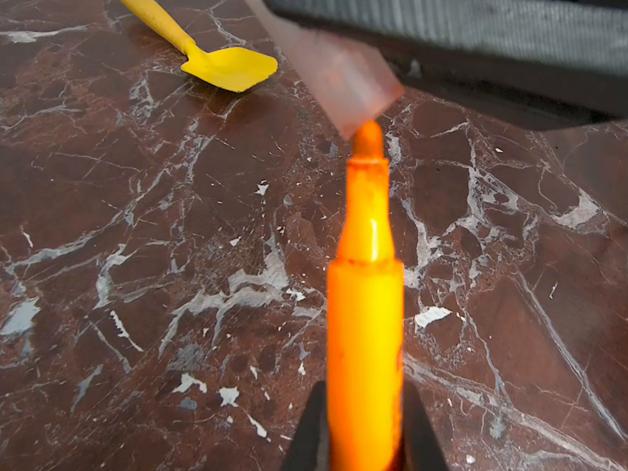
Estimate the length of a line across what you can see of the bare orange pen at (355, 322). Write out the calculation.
Real size: about 1.4 cm
Edges: (326, 322), (402, 323)
Size in pixels = sqrt((402 - 326)^2 + (323 - 322)^2) = 76 px
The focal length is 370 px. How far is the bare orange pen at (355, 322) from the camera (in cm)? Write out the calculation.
Depth = focal length * real size / size in pixels = 370 * 1.4 / 76 = 6.8 cm
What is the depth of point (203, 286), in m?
0.239
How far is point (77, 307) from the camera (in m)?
0.217
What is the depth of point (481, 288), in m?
0.277
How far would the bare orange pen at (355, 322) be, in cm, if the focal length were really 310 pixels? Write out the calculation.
Depth = focal length * real size / size in pixels = 310 * 1.4 / 76 = 5.7 cm
